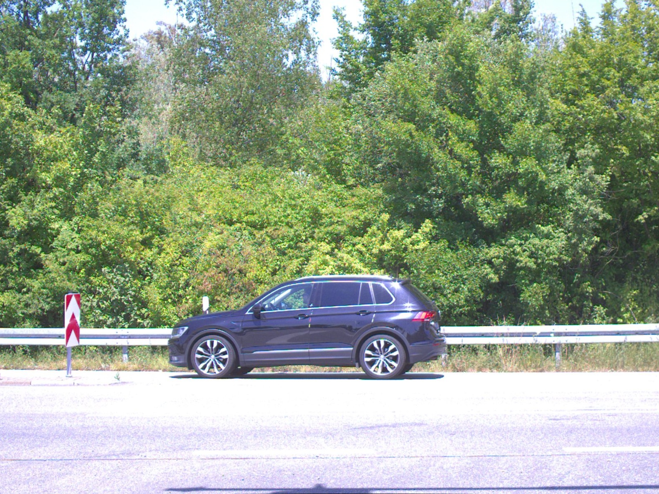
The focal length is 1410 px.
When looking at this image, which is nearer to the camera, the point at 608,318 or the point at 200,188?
the point at 608,318

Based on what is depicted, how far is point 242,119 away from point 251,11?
3302mm

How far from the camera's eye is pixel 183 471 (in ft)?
33.1

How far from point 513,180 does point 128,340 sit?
7821 millimetres

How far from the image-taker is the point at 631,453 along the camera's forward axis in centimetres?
1103

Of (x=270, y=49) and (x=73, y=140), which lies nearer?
(x=73, y=140)

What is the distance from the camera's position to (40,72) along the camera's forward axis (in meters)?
33.3

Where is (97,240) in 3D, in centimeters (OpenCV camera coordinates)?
(-471, -13, 2866)

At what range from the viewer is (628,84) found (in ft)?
87.0

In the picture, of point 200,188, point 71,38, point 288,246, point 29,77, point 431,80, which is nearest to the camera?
point 431,80

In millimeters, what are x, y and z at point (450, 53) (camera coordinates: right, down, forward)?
(2295, -3648, 26716)

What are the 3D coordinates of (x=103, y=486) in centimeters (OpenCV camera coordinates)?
(-150, 158, 937)

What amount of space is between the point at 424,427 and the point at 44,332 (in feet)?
48.6

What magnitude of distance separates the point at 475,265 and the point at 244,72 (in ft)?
44.3

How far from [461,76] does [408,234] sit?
4.39 metres

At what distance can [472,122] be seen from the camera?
26.4m

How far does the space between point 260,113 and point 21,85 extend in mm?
7277

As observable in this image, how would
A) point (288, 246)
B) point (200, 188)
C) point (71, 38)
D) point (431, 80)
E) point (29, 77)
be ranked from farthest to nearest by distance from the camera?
point (71, 38) → point (29, 77) → point (200, 188) → point (288, 246) → point (431, 80)

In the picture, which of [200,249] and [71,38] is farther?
[71,38]

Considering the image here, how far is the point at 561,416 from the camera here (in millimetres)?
14476

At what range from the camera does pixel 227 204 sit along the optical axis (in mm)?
30812

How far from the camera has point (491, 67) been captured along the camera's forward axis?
26589mm

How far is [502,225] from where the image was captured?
26.5m
